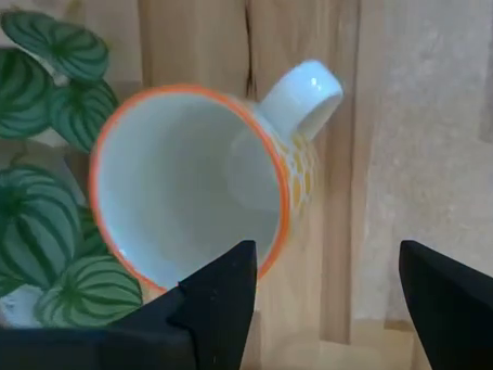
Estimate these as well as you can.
Input: If a pointer moved straight across the picture from right to left, would it pass the white handle at x=302, y=92 before the yellow mug at x=189, y=185?
A: yes B: no
Output: A
Input: On a round trip from its current spot to the yellow mug at x=189, y=185 and back, does the gripper's outbound leg head left in the camera view?
A: no B: yes
Output: B
